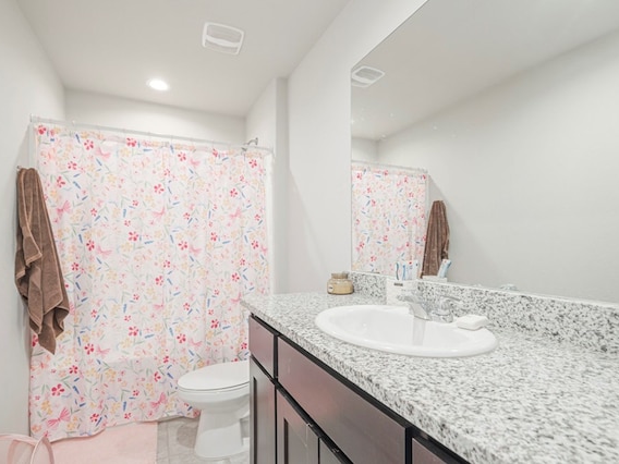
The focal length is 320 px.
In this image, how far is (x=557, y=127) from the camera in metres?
0.89

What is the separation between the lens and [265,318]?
1.17m

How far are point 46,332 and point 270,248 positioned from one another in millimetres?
1464

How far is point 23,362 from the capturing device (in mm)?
1720

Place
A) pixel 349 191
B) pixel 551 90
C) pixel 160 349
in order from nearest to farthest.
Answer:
pixel 551 90
pixel 349 191
pixel 160 349

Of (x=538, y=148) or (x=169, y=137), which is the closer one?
(x=538, y=148)

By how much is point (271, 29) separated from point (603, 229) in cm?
192

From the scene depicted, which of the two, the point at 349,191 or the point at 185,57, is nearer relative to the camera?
the point at 349,191

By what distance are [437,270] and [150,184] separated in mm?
1850

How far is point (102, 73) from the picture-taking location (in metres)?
2.40

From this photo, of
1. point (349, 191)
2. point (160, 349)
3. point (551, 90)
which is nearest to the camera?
point (551, 90)

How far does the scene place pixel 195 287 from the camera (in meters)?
2.23

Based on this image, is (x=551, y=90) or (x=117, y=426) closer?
(x=551, y=90)

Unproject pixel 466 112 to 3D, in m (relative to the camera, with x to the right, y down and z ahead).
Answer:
(0.56, -0.42, 1.17)

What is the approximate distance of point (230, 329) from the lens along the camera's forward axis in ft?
7.61

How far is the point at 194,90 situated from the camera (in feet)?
8.85

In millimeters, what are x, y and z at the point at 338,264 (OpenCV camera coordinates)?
(163, 183, 1860)

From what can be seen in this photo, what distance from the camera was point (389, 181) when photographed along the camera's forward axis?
1.51 m

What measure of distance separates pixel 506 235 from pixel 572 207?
19 centimetres

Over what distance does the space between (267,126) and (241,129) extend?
0.77 m

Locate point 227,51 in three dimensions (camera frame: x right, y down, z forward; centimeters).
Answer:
(-55, -121, 216)

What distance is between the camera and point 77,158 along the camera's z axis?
1.97 metres

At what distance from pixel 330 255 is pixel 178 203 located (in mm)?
1119
